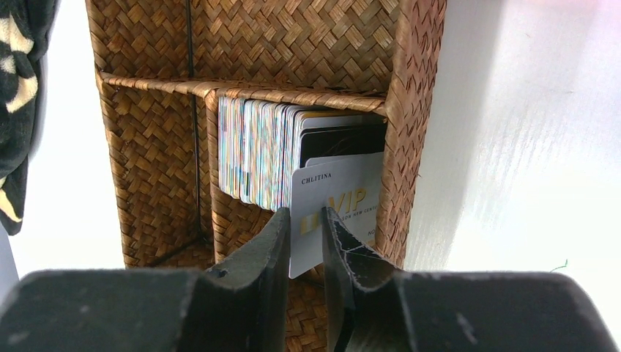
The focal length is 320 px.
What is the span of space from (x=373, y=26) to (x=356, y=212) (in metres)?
0.111

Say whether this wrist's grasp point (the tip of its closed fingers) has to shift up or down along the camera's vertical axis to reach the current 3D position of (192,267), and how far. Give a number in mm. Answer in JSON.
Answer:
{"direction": "down", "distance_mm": 59}

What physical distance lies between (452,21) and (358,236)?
12.6cm

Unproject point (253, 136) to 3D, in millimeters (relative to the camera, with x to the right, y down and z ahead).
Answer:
(-27, -20, 155)

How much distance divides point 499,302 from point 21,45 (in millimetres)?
474

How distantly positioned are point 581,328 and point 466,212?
17.5cm

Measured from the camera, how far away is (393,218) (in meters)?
0.151

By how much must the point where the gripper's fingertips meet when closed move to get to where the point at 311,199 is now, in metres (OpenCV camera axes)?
(0.003, -0.007, -0.007)

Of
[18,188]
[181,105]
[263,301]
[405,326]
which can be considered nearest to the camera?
[405,326]

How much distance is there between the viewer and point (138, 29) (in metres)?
0.212

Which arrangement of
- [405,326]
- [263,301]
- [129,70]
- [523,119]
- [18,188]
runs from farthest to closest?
[18,188] > [129,70] > [523,119] > [263,301] > [405,326]

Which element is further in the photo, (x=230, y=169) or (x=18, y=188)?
(x=18, y=188)

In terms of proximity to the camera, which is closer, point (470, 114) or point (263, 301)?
point (263, 301)

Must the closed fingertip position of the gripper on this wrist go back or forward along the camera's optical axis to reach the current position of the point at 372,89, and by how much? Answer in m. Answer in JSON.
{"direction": "forward", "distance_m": 0.048}

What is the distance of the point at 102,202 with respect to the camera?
382 millimetres

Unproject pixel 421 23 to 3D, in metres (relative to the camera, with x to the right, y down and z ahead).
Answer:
(0.046, -0.062, 0.127)

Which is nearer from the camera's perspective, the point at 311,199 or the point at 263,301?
the point at 263,301

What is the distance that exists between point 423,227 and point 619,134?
4.17 inches

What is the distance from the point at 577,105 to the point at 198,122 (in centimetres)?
25.3

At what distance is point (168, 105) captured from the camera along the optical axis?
0.244 m

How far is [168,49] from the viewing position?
0.235 m

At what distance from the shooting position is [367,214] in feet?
0.558

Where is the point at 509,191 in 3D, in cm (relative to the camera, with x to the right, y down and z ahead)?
(11.3, 0.8, 17.7)

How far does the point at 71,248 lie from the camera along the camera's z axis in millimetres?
452

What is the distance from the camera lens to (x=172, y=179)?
0.263 m

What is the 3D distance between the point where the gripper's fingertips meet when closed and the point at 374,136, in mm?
52

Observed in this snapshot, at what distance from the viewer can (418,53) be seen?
0.129 m
